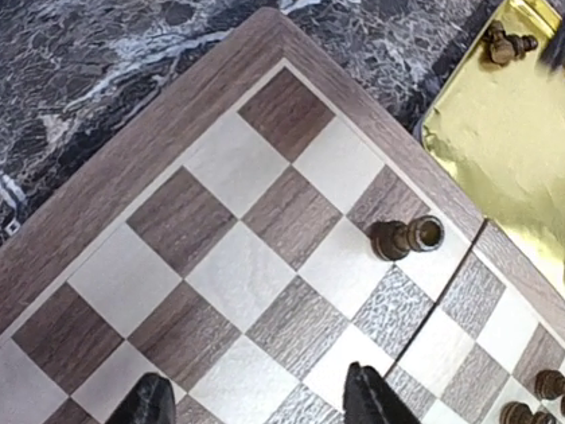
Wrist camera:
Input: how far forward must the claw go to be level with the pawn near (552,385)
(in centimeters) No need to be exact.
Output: about 4 centimetres
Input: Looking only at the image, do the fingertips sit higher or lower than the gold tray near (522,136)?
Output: lower
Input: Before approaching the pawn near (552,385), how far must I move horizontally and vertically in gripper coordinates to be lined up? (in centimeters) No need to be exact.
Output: right 14 centimetres, then down 8 centimetres
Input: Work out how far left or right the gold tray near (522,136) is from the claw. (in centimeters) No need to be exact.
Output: right 16 centimetres
